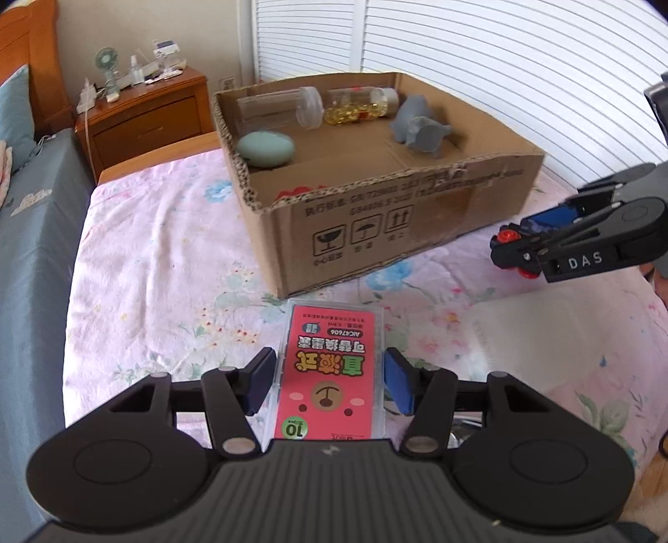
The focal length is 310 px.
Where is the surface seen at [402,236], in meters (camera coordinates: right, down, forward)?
(0.049, -0.030, 0.206)

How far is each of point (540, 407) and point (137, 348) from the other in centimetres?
21.7

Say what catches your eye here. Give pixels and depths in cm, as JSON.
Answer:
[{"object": "open cardboard box", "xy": [401, 222], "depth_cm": 19.3}, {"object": "floral bedsheet", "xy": [159, 267], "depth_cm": 21.8}]

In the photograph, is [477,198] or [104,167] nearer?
[477,198]

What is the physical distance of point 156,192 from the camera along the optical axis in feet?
0.911

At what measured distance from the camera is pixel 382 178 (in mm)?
160

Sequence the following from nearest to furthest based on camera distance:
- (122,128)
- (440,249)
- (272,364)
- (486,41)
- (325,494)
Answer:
(325,494)
(272,364)
(440,249)
(486,41)
(122,128)

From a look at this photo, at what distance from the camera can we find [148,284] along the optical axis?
0.208 metres

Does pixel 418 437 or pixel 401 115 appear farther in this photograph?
pixel 401 115

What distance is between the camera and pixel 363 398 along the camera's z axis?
137 mm

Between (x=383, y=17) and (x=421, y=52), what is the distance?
0.147 metres

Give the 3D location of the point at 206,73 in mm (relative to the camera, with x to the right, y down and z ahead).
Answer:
(-564, -943, 1108)

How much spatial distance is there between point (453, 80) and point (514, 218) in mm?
416

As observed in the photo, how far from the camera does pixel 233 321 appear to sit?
192 millimetres

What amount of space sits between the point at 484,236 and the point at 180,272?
25.2cm

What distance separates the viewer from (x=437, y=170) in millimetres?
172

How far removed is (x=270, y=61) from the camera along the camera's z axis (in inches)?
41.77

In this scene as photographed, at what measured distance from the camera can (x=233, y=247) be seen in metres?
0.234
